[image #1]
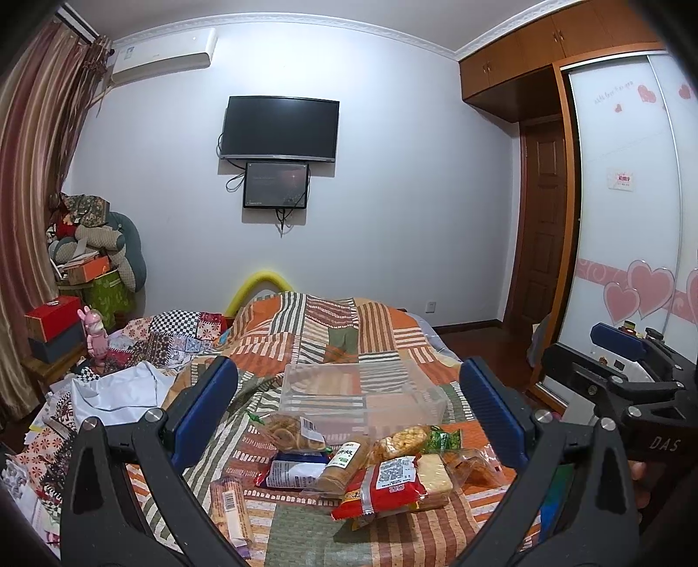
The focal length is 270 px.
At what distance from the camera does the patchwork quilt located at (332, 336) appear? ~2.7 ft.
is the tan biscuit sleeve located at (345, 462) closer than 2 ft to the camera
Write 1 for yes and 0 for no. 1
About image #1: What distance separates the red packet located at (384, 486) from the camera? ~0.6 ft.
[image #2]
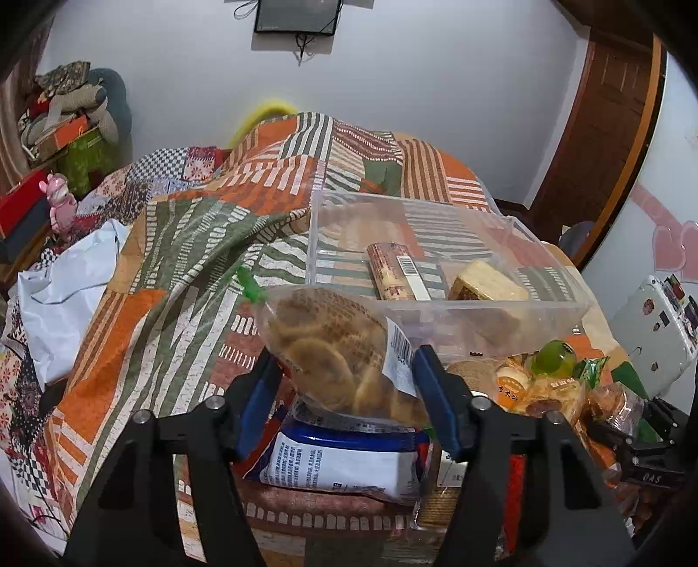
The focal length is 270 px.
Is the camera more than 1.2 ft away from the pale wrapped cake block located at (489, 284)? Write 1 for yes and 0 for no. 0
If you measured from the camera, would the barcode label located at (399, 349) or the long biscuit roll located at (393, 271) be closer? The barcode label.
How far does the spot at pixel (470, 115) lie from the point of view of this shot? ~4.5 ft.
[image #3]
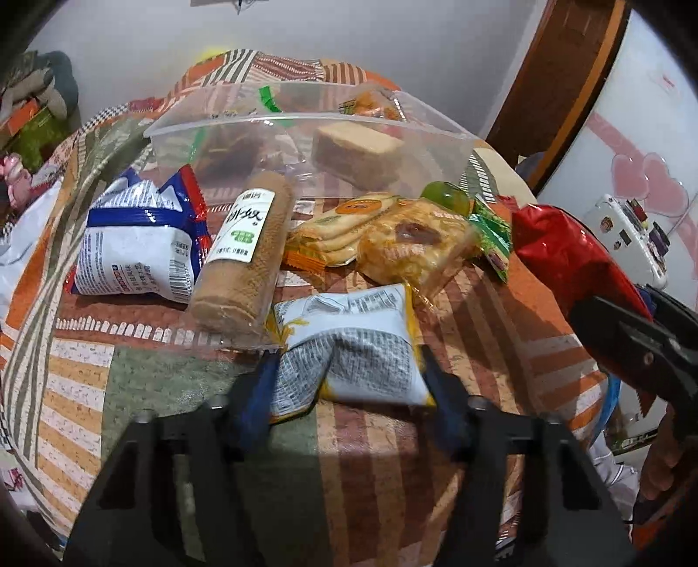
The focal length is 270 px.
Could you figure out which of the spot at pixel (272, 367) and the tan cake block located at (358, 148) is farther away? The tan cake block located at (358, 148).
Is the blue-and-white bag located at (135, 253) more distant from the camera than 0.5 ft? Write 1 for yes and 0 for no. 0
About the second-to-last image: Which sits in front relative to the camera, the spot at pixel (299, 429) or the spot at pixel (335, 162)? The spot at pixel (299, 429).
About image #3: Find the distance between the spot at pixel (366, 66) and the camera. ~4.1 ft.
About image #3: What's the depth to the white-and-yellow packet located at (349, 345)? ~0.3 ft.
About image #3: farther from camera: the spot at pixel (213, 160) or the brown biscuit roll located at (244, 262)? The spot at pixel (213, 160).
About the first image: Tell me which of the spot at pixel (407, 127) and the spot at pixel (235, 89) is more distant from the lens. The spot at pixel (407, 127).
